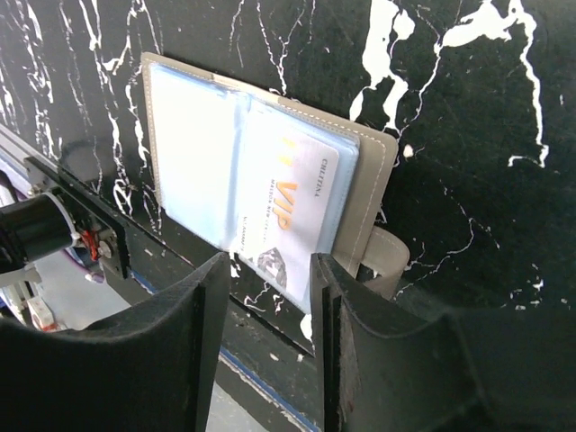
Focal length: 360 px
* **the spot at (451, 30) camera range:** 11.1 cm
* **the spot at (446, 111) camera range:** 12.1 cm
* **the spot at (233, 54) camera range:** 16.9 cm
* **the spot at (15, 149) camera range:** 44.4 cm
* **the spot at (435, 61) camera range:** 11.8 cm
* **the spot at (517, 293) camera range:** 13.0 cm
